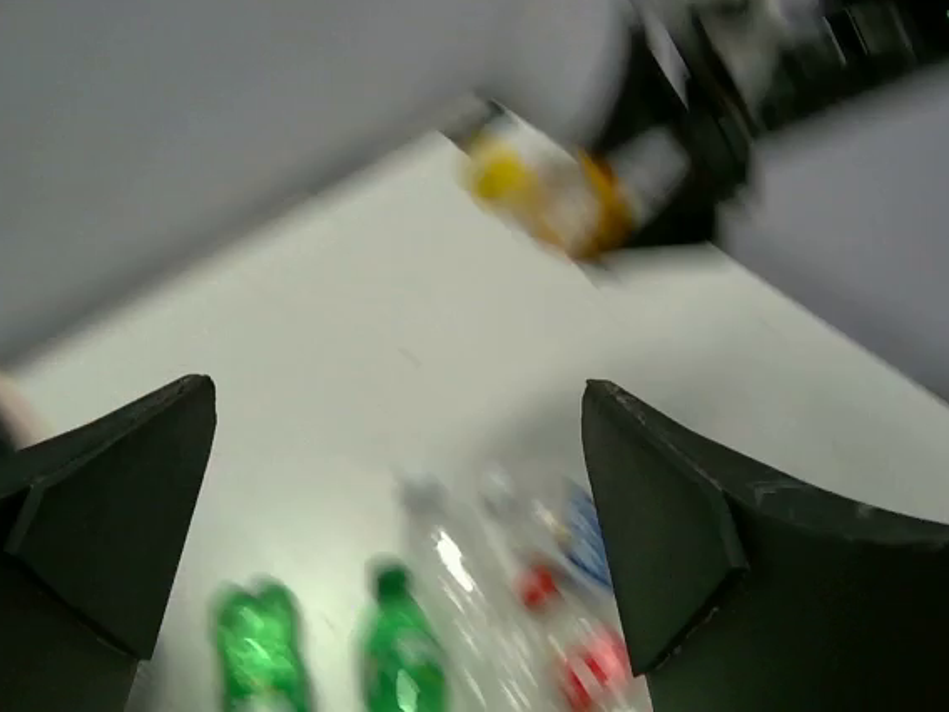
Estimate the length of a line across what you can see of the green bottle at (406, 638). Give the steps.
Physical size ≈ 4.8 cm
Opposite edges: (366, 638), (435, 638)
Size in the image = 435 − 366 = 69 px
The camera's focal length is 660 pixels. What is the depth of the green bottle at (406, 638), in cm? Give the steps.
Distance from the camera = focal length × physical size ÷ size in the image = 660 × 4.8 ÷ 69 = 45.9 cm
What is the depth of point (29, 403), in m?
0.561
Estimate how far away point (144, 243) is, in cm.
66.8
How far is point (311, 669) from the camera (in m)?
0.472
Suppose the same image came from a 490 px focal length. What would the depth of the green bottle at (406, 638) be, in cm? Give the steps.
Distance from the camera = focal length × physical size ÷ size in the image = 490 × 4.8 ÷ 69 = 34.1 cm
